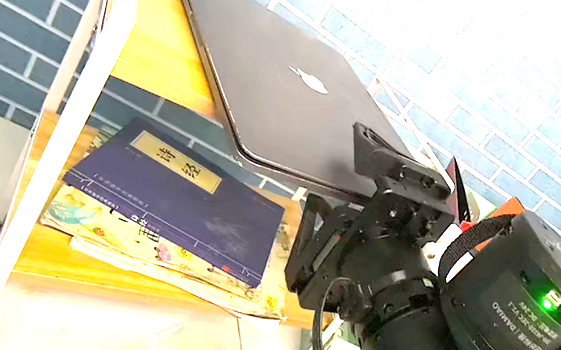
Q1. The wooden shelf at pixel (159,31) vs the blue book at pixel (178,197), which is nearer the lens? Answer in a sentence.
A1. The wooden shelf is nearer the lens.

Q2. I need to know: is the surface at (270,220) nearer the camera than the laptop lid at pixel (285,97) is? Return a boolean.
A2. false

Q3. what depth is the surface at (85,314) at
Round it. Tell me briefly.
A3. Roughly 59 centimeters from the viewpoint.

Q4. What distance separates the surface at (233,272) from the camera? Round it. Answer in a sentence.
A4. I'd say 47 centimeters.

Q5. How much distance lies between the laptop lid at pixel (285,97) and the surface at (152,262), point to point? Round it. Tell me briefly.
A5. 19 centimeters

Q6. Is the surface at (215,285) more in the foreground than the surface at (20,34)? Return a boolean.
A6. true

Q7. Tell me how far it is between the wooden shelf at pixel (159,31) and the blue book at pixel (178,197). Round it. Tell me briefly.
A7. Roughly 19 centimeters in a straight line.

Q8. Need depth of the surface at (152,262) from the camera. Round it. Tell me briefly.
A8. Estimated at 44 centimeters.

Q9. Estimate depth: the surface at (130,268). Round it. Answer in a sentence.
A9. The camera is 42 centimeters from the surface at (130,268).

